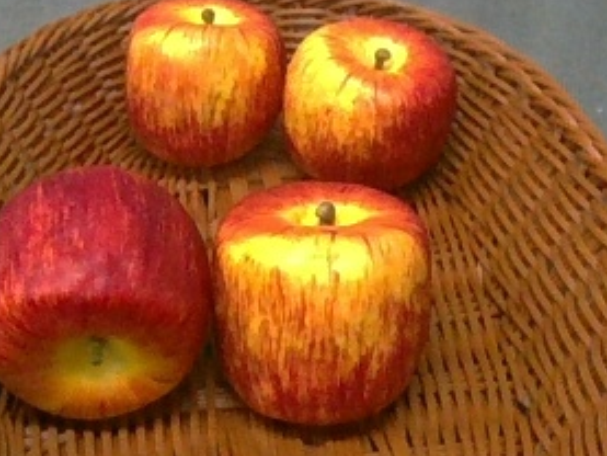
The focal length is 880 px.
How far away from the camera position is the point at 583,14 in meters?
0.605

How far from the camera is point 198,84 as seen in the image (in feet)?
1.149

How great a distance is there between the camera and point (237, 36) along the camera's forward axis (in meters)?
0.358

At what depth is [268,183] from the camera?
0.383 metres

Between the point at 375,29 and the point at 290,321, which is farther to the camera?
the point at 375,29

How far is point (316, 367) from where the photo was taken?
0.810ft

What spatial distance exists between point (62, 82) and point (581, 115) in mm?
217

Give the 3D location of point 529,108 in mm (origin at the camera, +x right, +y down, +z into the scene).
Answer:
(89, -48, 349)

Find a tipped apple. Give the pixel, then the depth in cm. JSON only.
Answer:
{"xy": [93, 292], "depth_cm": 22.9}

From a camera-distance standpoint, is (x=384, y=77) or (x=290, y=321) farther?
(x=384, y=77)

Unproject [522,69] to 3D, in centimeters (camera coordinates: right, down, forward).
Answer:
(9.1, -6.6, 36.5)

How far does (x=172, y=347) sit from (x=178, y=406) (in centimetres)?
3.6

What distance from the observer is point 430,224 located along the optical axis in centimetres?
36.5

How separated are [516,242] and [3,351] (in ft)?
0.613

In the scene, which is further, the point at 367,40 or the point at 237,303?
the point at 367,40

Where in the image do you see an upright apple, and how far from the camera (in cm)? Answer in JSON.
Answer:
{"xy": [323, 299], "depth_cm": 24.1}

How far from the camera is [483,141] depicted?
0.367 m

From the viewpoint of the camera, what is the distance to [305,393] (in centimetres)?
25.2
